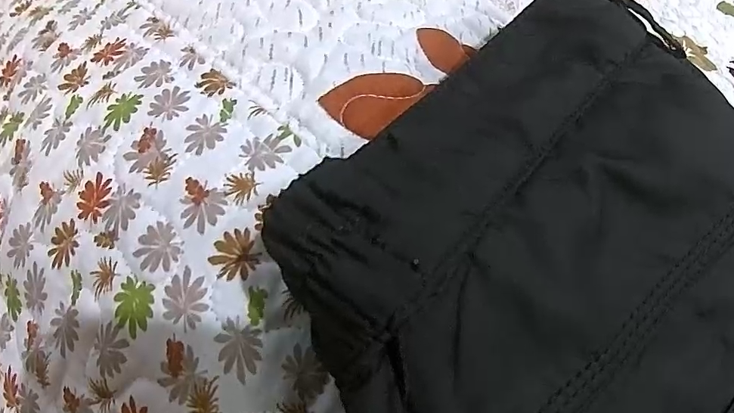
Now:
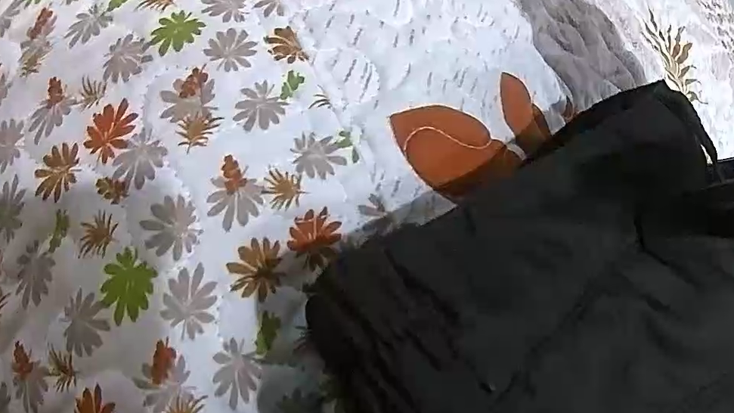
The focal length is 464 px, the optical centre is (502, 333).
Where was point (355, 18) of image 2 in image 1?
[265, 39]
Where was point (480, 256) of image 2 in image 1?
[394, 162]
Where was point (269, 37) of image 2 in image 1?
[198, 83]
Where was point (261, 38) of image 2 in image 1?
[192, 86]
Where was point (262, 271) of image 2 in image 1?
[241, 257]
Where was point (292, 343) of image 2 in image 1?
[281, 306]
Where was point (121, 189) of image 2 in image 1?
[113, 236]
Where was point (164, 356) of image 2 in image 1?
[175, 351]
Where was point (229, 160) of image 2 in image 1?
[190, 181]
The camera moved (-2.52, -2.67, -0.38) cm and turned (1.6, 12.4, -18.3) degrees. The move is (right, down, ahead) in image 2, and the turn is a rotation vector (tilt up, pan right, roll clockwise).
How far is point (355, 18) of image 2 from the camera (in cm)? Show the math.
Match in image 1: (265, 39)
Lens distortion: too large to triangulate
Estimated depth: about 10.8 cm
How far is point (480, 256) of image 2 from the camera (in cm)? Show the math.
Match in image 1: (394, 162)
Lens distortion: too large to triangulate
Estimated depth: about 8.9 cm
